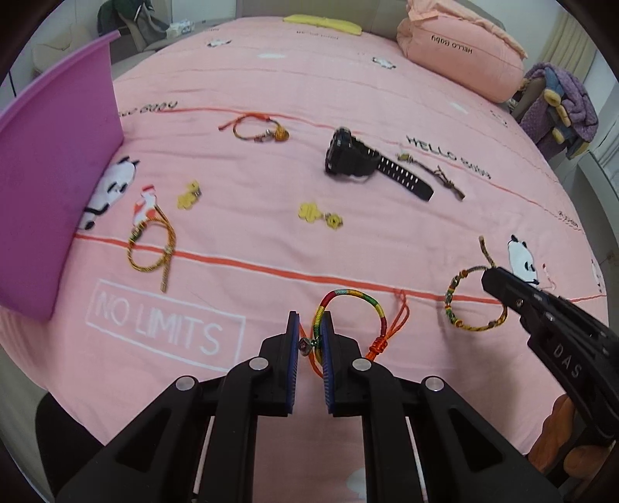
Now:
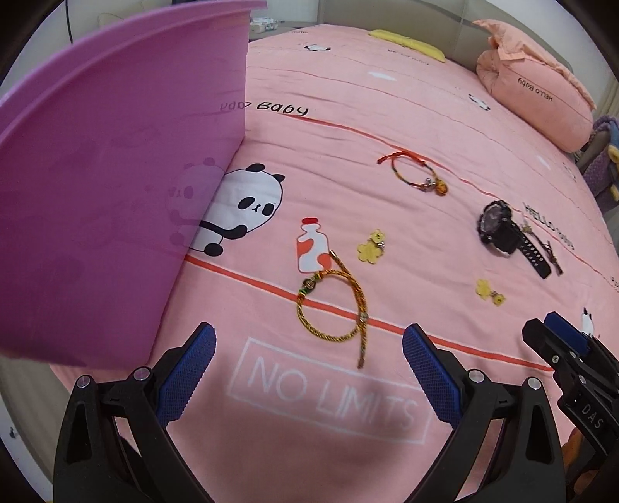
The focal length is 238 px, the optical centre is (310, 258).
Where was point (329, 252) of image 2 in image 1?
[155, 207]
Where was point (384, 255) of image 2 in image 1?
[199, 199]
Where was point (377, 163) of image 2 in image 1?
[219, 129]
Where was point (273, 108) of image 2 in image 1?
[151, 109]
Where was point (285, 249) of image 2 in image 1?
[127, 212]
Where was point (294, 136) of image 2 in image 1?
[158, 127]
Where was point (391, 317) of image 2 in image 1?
[194, 247]
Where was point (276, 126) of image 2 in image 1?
[148, 123]
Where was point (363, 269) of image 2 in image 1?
[178, 214]
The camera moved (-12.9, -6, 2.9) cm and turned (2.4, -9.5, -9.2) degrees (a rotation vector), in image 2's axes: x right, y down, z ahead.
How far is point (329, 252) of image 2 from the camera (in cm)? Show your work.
Same point in image 1: (155, 207)
Lens distortion: too large to triangulate
Depth by eye ≈ 19.8 cm
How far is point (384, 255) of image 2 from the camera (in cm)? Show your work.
Same point in image 1: (199, 199)
Lens distortion: too large to triangulate
Depth by eye ≈ 20.2 cm
